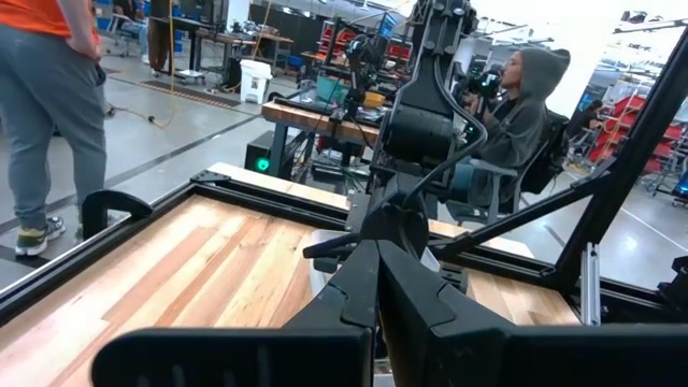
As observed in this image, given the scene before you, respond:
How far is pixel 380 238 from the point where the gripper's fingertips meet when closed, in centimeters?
19.8

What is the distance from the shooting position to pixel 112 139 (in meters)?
3.105

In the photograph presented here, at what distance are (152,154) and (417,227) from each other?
127.04 inches

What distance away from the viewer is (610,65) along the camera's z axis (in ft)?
15.422

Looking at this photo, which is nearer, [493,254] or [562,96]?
[493,254]

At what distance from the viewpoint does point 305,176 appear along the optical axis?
2.576m

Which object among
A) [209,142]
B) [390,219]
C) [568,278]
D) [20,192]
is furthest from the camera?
[209,142]

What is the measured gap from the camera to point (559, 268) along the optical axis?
646 millimetres

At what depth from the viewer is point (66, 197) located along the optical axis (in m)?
2.149

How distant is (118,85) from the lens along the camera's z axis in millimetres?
4772

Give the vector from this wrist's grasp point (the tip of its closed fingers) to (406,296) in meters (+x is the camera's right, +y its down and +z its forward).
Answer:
(0.002, 0.001, -0.039)

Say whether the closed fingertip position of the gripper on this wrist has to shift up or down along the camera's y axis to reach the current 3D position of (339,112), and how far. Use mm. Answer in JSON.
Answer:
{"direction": "up", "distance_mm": 449}

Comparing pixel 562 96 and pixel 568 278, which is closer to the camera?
pixel 568 278

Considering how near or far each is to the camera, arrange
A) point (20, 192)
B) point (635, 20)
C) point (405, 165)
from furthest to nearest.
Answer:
point (635, 20) > point (20, 192) > point (405, 165)

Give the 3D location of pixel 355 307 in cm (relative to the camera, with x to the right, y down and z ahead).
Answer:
(0.2, 2.1, 6.4)

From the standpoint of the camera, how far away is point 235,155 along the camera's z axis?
3404 mm

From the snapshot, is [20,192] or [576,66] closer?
[20,192]

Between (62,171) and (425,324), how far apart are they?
10.221 ft

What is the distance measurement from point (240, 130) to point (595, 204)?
404.9cm

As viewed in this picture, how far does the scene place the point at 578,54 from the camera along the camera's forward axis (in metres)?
4.580

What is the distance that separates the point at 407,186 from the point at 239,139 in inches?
150.75

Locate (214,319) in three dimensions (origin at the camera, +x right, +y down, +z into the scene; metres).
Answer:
(-0.158, 0.148, 0.414)

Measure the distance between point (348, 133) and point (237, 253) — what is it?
3.944 ft

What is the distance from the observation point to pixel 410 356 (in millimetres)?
71

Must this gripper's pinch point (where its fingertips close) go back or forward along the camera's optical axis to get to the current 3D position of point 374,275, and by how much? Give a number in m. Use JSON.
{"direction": "back", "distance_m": 0.030}

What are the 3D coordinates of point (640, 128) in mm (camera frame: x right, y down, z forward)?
(463, -107, 542)

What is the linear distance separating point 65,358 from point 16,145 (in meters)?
1.734
